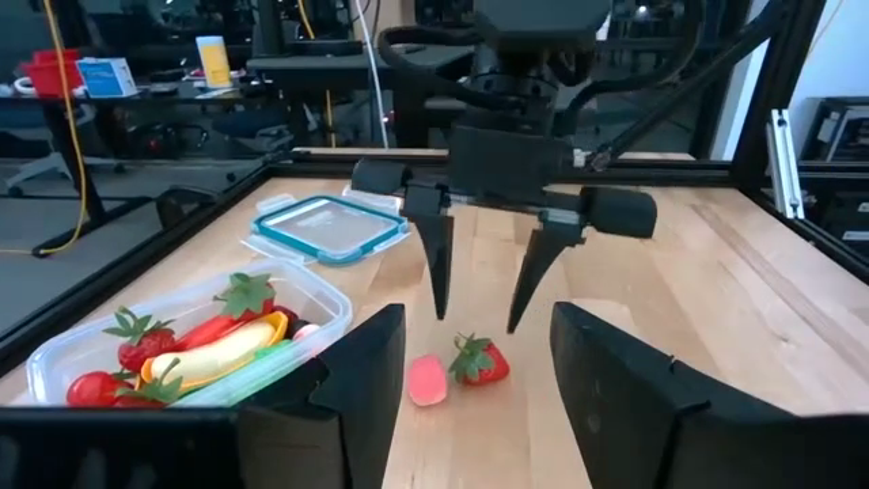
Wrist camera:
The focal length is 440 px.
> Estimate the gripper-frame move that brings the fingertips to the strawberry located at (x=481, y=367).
Right by 18 mm; down by 119 mm; forward by 153 mm
